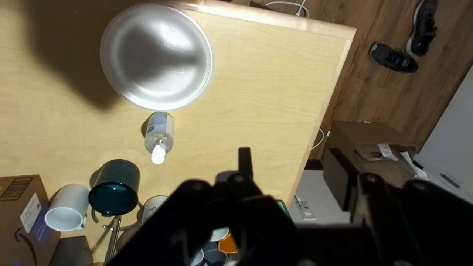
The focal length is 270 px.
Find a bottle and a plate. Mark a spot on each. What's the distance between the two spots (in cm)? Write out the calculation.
Bottle: pixel (159, 127), depth ≈ 55.9 cm
Plate: pixel (157, 59), depth ≈ 56.4 cm
Offset across the image ≈ 14.2 cm
Depth offset = 56.4 − 55.9 = 0.5 cm
Distance = √(offset across the image² + depth offset²) = √(14.2² + 0.5²) = 14.2 cm
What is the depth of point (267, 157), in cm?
76.5
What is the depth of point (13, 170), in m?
0.626
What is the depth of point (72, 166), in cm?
65.2
